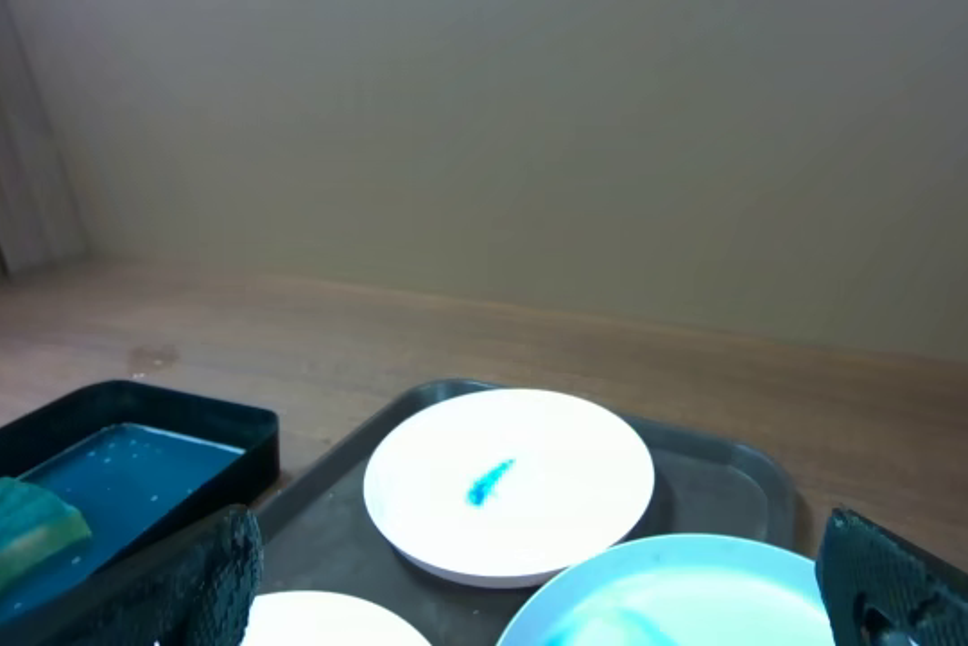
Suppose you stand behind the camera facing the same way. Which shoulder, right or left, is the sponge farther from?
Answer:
right
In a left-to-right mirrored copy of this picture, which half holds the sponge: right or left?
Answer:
right
